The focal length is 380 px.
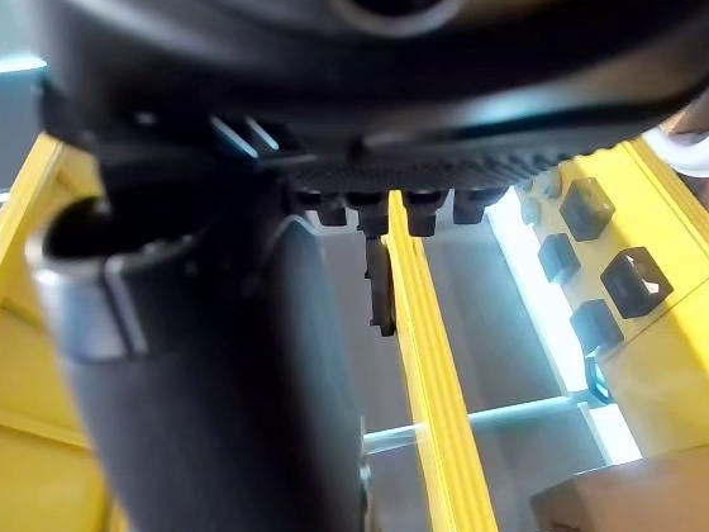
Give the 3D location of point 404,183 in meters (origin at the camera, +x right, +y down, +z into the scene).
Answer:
(0.010, -0.016, 0.074)

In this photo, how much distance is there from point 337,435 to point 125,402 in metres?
0.04

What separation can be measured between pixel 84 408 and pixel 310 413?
1.28 inches

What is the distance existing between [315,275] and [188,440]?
0.04 m

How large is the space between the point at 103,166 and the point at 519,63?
6.1cm

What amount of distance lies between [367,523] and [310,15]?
92mm

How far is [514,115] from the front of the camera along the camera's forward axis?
5.5cm

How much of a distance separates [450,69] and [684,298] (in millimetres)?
825

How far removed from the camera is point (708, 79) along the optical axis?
5.1 cm

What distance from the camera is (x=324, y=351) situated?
7.3 centimetres

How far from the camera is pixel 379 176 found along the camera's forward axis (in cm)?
7.1

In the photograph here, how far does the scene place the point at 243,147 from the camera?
0.200 feet

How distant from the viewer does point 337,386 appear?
0.07 meters

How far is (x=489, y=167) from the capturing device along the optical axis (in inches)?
2.58

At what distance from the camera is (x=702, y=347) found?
24.69 inches

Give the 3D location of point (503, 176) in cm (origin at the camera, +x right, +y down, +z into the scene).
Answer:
(2.7, -1.6, 6.9)

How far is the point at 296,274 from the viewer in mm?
70

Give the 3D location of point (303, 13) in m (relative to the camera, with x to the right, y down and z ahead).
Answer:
(-0.006, -0.029, 0.044)
